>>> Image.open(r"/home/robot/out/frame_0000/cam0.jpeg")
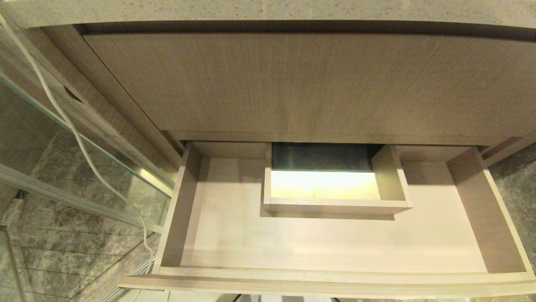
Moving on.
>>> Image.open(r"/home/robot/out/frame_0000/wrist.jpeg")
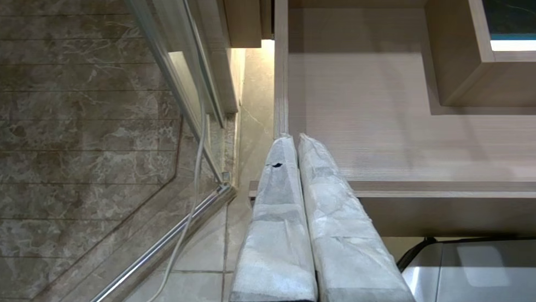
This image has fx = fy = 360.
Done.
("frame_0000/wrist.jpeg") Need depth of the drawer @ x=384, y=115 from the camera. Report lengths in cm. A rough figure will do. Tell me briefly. 57 centimeters, roughly.
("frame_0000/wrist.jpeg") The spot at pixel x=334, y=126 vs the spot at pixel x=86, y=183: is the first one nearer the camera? Yes
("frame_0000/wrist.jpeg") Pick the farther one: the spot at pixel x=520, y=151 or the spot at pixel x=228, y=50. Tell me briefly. The spot at pixel x=228, y=50 sits farther back.
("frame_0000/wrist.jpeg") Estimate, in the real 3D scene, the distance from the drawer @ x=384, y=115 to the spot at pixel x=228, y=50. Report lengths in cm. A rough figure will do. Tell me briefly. roughly 29 centimeters
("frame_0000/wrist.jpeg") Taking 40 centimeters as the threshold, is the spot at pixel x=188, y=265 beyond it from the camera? Yes
